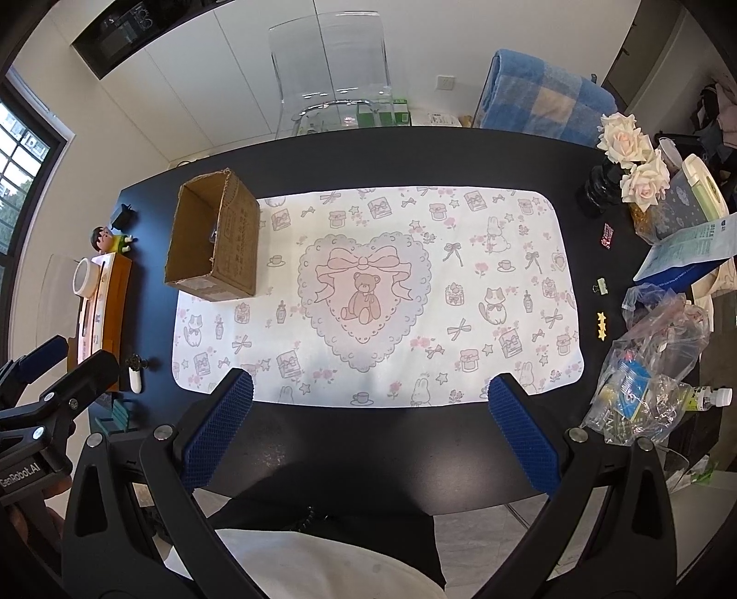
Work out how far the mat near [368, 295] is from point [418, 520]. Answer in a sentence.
It comes to 15.7 in.

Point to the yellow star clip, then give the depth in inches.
[601, 318], 16.2 in

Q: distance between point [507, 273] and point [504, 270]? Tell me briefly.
Just about 0.3 in.

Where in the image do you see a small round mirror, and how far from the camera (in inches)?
I don't see the small round mirror anywhere in the frame.

